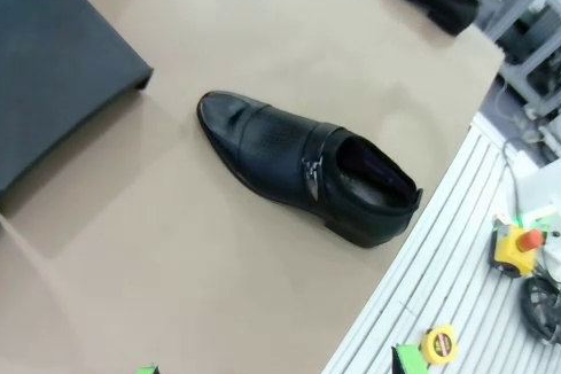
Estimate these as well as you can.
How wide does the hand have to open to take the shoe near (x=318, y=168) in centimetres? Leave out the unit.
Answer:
9.8
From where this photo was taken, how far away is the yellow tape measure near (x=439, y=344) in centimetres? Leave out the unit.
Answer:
61.9
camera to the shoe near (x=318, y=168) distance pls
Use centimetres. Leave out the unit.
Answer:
41.5
